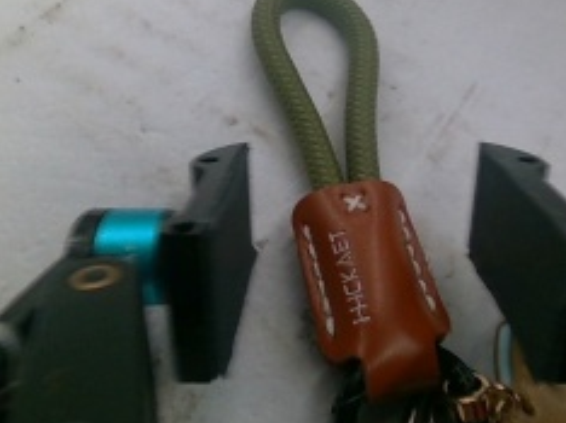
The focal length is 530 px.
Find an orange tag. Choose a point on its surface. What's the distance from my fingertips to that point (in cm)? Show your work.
Where the fingertips would meet: pixel (361, 216), depth ≈ 11.4 cm
Orange tag: pixel (376, 303), depth ≈ 9.7 cm
Forward = object depth − fingertip depth = 9.7 − 11.4 = -1.7 cm
Right of the fingertips ≈ 0.1 cm
Down from the fingertips ≈ 1.5 cm
Total distance = √(forward² + right² + down²) = √((-1.7)² + 0.1² + 1.5²) = 2.3 cm
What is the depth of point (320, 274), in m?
0.102
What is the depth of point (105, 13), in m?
0.133
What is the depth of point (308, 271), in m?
0.103
